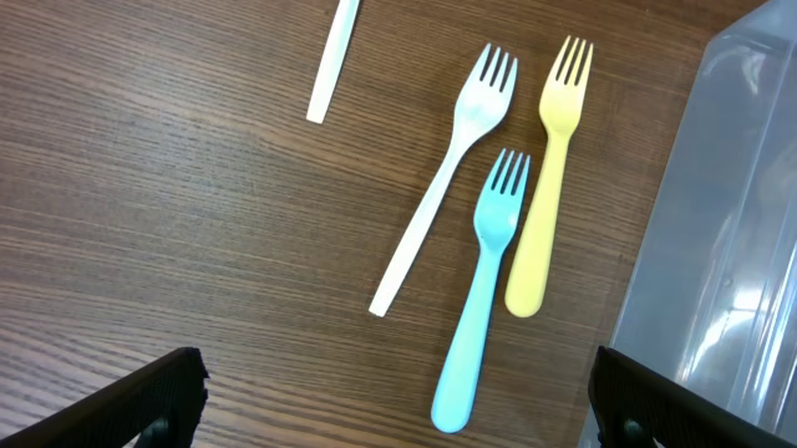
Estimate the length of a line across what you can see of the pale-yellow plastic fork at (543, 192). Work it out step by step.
Real size ≈ 16.8 cm
Endpoints: (518, 316), (574, 39)
Size in pixels = √((574 − 518)² + (316 − 39)²) = 283 px
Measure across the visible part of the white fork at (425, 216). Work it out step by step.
Real size ≈ 16.6 cm
Endpoints: (377, 314), (507, 54)
Size in pixels = √((507 − 377)² + (314 − 54)²) = 291 px
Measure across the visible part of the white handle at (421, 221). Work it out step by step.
Real size ≈ 10.2 cm
Endpoints: (375, 314), (457, 151)
Size in pixels = √((457 − 375)² + (314 − 151)²) = 182 px
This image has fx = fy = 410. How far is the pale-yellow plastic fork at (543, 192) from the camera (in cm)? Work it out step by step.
Depth = focal length × real size / size in pixels = 410 × 16.8 / 283 = 24.3 cm
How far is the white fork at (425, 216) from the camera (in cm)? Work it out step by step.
Depth = focal length × real size / size in pixels = 410 × 16.6 / 291 = 23.4 cm
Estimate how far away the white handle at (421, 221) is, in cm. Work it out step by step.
Depth = focal length × real size / size in pixels = 410 × 10.2 / 182 = 23.0 cm
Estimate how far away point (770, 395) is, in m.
0.250
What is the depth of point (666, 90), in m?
0.248
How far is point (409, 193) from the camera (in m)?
0.227
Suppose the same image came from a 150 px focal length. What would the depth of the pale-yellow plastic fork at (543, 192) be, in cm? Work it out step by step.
Depth = focal length × real size / size in pixels = 150 × 16.8 / 283 = 8.9 cm
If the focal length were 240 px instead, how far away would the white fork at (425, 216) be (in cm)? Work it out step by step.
Depth = focal length × real size / size in pixels = 240 × 16.6 / 291 = 13.7 cm
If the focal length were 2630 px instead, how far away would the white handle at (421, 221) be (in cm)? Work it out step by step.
Depth = focal length × real size / size in pixels = 2630 × 10.2 / 182 = 147.4 cm
